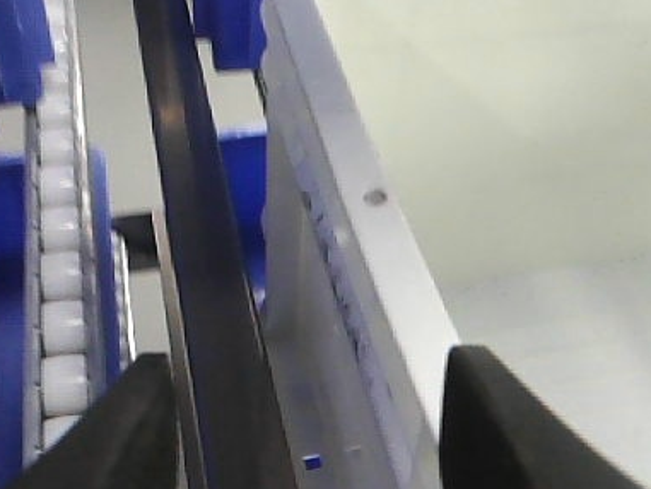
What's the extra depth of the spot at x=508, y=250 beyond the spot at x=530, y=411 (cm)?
37.5
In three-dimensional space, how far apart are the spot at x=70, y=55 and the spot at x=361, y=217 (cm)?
46.0
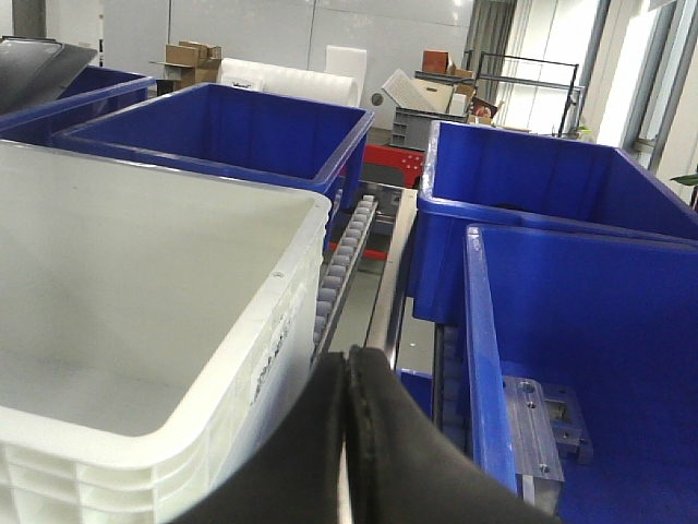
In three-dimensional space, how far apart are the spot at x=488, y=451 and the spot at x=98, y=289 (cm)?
38.6
